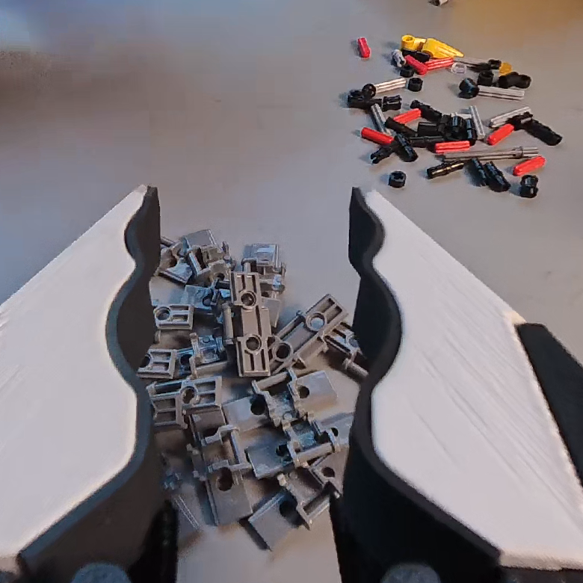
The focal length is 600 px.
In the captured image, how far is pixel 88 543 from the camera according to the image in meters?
0.067

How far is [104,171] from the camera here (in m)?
0.276

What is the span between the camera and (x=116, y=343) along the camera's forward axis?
0.291 feet

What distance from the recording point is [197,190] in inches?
10.59
